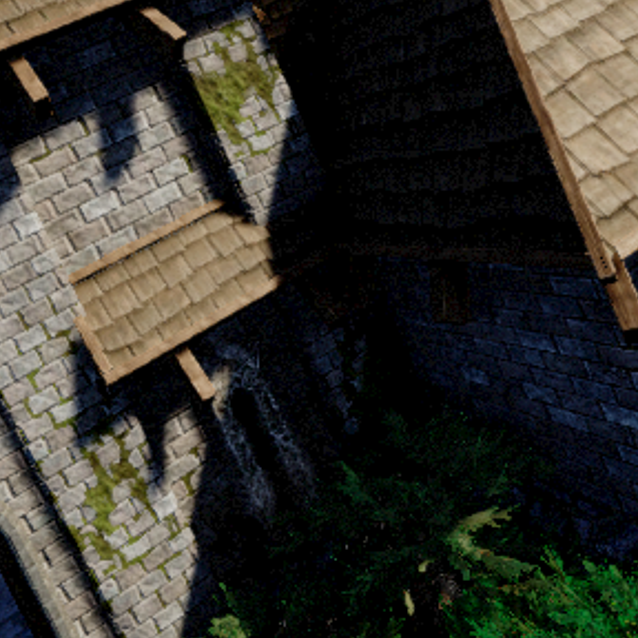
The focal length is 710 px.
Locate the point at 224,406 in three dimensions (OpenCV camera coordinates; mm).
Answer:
(-992, 826, 7248)

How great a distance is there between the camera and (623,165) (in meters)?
5.08

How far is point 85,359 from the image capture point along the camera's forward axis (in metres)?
6.39

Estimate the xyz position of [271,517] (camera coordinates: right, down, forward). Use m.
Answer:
(-0.56, 1.92, 7.59)

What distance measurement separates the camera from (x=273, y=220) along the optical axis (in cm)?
720

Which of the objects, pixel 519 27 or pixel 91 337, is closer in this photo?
pixel 519 27

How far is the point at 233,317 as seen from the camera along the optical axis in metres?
7.34

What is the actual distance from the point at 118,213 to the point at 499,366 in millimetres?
3832

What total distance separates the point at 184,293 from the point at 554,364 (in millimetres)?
3212

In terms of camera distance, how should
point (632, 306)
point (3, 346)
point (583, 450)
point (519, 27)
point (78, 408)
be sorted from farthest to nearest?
point (583, 450) → point (78, 408) → point (3, 346) → point (519, 27) → point (632, 306)

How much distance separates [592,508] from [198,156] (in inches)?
187

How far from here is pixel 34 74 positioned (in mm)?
5445

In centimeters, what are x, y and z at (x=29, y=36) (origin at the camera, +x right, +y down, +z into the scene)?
(-245, -240, 540)

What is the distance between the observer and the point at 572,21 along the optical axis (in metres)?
5.55

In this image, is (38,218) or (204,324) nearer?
(38,218)

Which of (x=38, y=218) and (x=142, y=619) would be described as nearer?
(x=38, y=218)

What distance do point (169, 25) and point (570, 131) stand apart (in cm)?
339

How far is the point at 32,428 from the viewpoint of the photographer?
6227mm

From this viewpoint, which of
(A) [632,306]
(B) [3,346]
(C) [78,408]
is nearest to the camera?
(A) [632,306]

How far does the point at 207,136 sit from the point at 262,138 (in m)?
0.57

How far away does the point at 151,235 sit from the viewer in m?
6.75

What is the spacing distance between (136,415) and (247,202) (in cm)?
236

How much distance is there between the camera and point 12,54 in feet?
17.8
